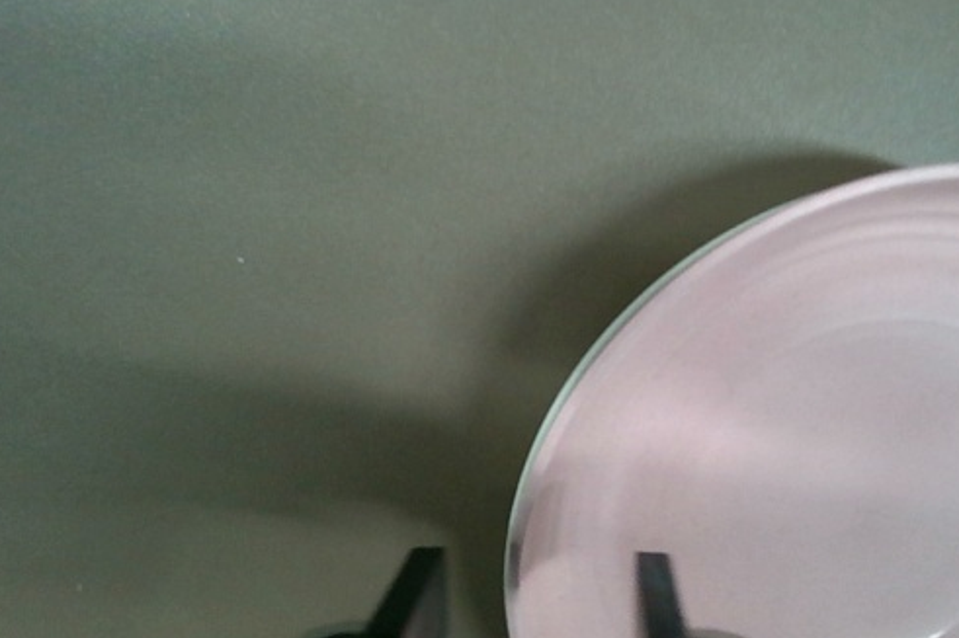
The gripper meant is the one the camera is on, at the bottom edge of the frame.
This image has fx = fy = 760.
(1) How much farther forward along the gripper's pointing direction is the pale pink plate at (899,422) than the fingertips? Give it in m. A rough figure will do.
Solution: around 0.03 m
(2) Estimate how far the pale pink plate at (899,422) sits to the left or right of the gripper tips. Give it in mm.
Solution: right: 91 mm
